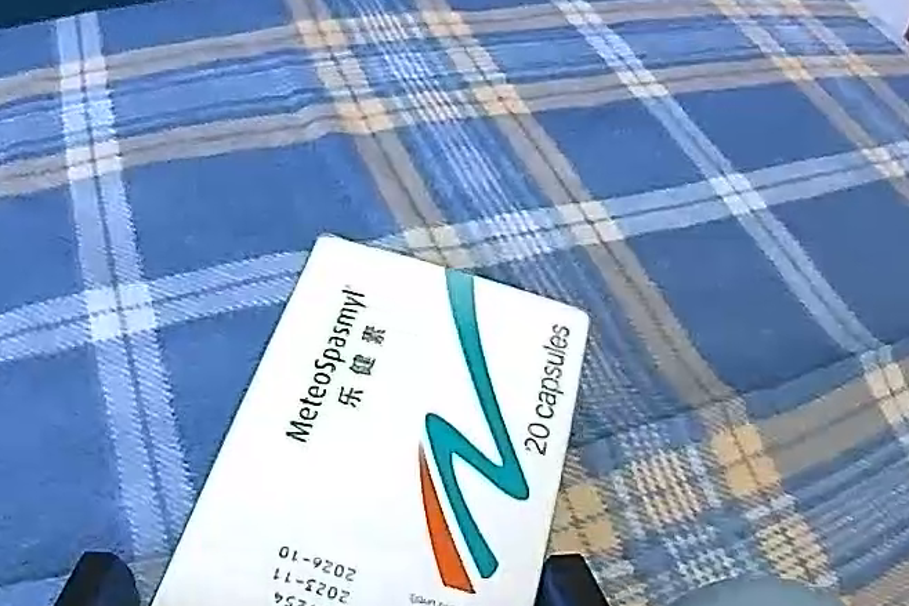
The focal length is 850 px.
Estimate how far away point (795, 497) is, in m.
0.144
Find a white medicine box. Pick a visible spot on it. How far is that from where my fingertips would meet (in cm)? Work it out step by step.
Where the fingertips would meet: at (338, 570), depth ≈ 13.1 cm
White medicine box: at (373, 526), depth ≈ 11.4 cm
Ahead = object depth - fingertip depth = 11.4 - 13.1 = -1.7 cm
Right of the fingertips ≈ 0.5 cm
Down from the fingertips ≈ -1.1 cm
Distance = √(ahead² + right² + down²) = √((-1.7)² + 0.5² + (-1.1)²) = 2.1 cm
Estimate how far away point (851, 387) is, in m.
0.161
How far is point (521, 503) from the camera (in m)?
0.117
